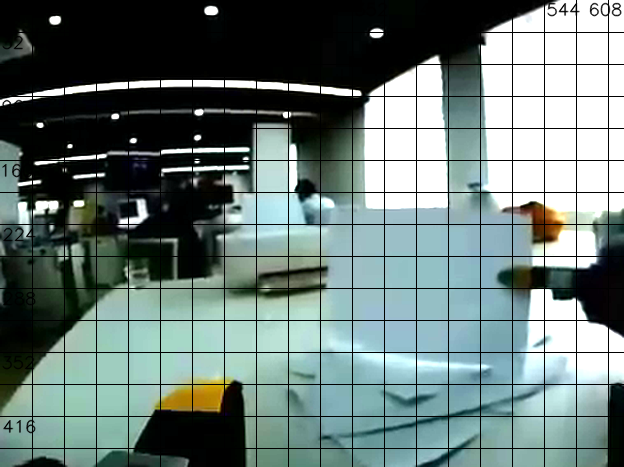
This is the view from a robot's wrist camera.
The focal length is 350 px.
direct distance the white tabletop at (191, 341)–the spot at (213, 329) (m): 0.07
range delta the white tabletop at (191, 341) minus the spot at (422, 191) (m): -3.39
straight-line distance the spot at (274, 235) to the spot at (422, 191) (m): 3.36
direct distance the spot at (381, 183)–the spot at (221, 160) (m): 3.17
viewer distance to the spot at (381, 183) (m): 4.82
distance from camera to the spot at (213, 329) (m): 0.62
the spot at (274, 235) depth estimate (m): 0.94
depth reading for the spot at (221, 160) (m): 6.30
